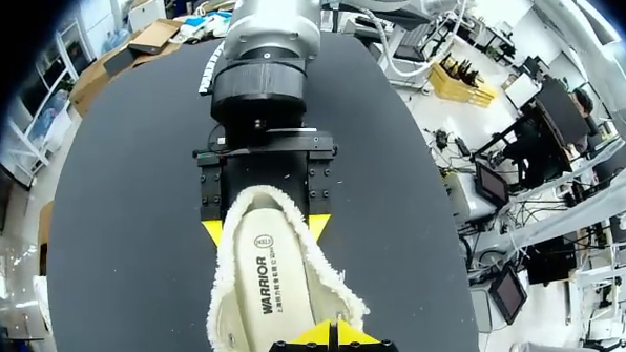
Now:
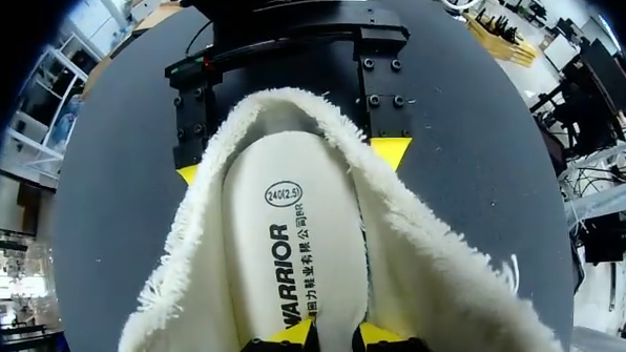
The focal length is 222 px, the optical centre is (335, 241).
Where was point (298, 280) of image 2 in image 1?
[271, 285]
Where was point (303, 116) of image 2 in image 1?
[275, 202]
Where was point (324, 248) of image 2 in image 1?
[284, 269]
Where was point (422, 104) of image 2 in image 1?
[347, 184]
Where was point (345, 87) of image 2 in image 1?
[299, 172]
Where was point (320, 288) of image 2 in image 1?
[282, 289]
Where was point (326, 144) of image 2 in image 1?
[286, 219]
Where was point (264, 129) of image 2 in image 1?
[254, 206]
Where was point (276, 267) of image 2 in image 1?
[259, 279]
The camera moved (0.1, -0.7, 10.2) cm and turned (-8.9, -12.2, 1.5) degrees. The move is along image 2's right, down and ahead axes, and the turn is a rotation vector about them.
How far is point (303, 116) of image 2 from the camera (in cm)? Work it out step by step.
Same point in image 1: (275, 202)
Lens distortion: too large to triangulate
Depth ≈ 8.4 cm
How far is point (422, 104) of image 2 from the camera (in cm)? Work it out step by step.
Same point in image 1: (347, 184)
Lens distortion: too large to triangulate
Depth ≈ 12.8 cm
